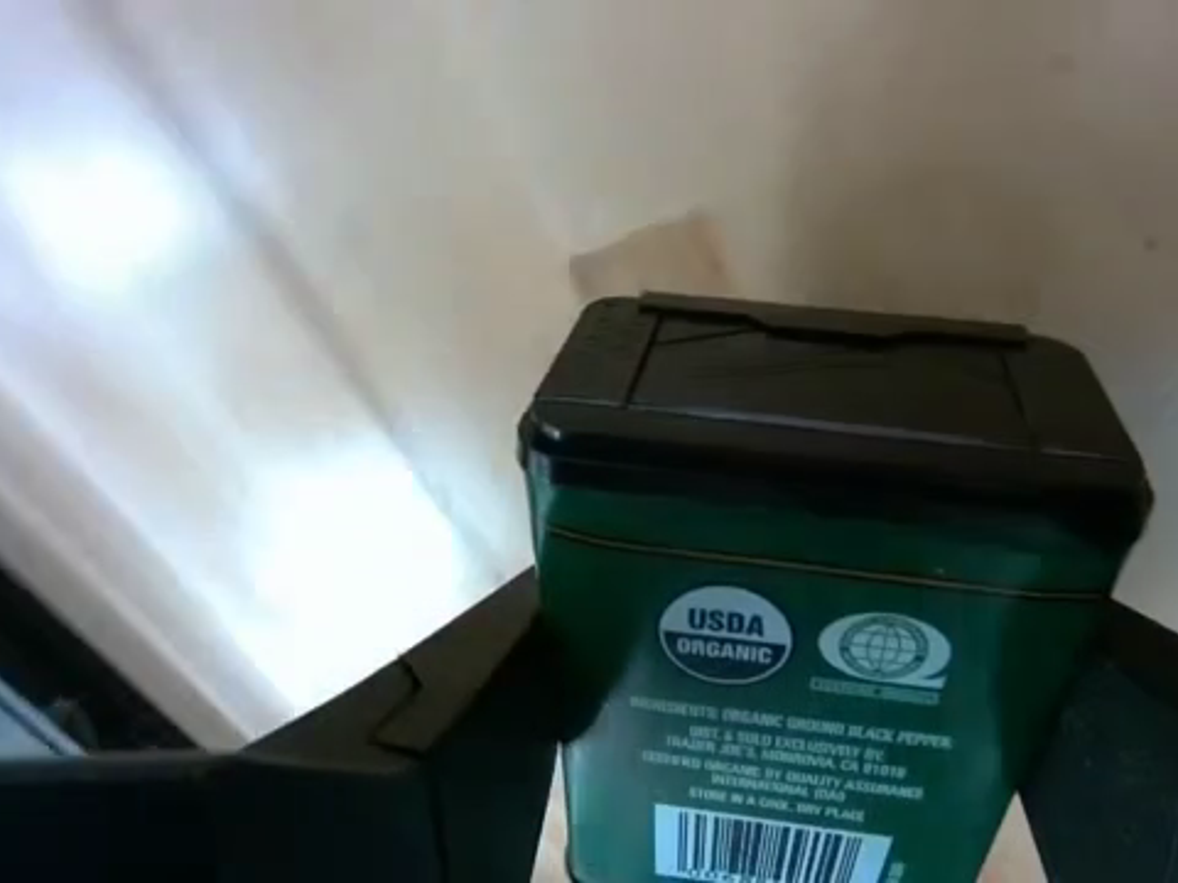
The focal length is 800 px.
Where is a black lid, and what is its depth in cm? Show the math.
Location: (766, 393)
Edges: (545, 380), (1124, 433)
Size in the image = sqrt((1124 - 545)^2 + (433 - 380)^2) = 581 px
Real size ≈ 5.2 cm
Depth = focal length * real size / size in the image = 800 * 5.2 / 581 = 7.2 cm
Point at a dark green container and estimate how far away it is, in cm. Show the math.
Location: (843, 494)
Edges: (543, 588), (1108, 588)
Size in the image = 1108 - 543 = 565 px
Real size ≈ 5.1 cm
Depth = focal length * real size / size in the image = 800 * 5.1 / 565 = 7.2 cm
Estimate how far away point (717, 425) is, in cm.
6.9
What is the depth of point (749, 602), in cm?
7.4
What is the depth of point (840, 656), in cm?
7.6
